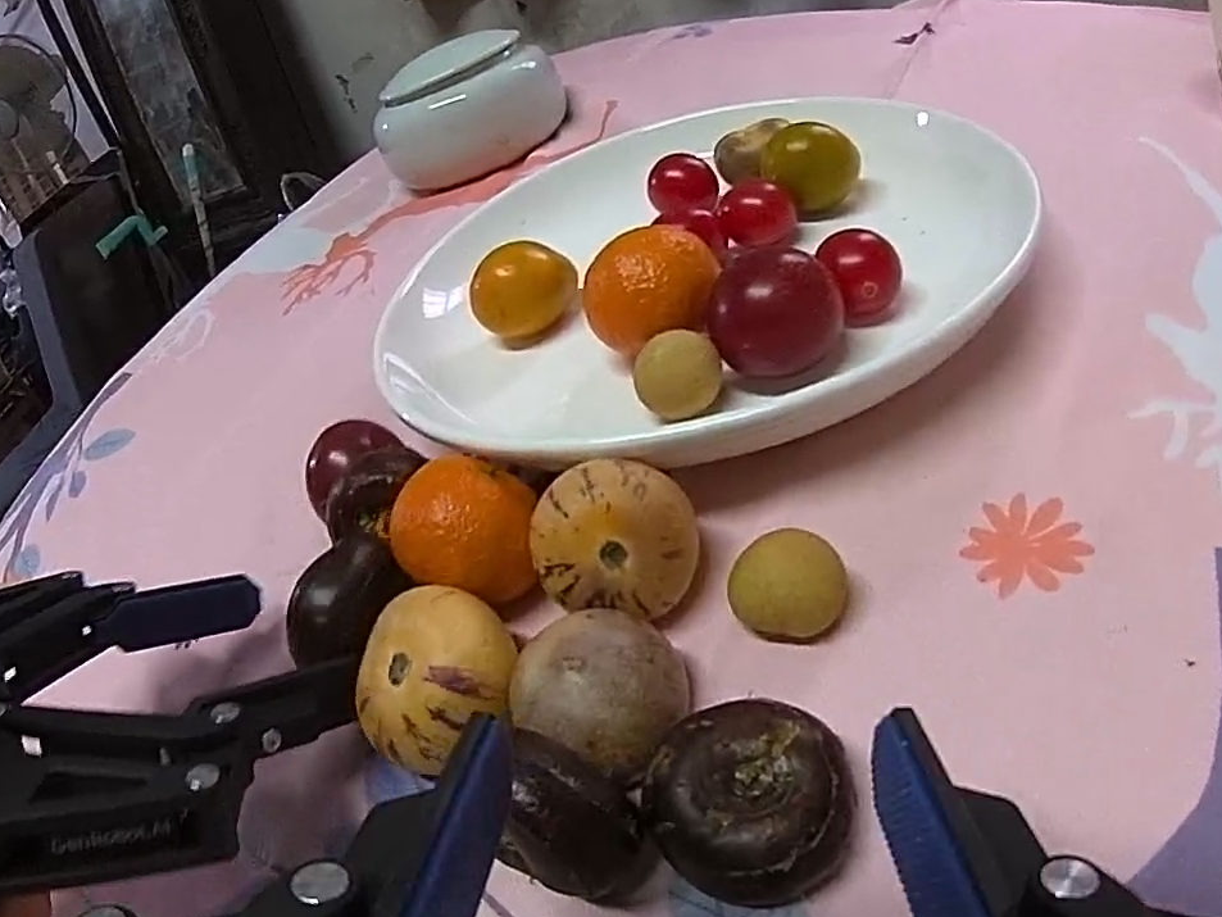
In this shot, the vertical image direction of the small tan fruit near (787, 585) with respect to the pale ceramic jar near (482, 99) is down.
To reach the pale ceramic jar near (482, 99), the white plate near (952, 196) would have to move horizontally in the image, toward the left.
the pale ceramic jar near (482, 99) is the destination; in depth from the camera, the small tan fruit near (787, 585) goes farther
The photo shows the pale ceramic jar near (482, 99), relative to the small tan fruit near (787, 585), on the left.
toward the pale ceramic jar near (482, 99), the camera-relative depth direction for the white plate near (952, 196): farther
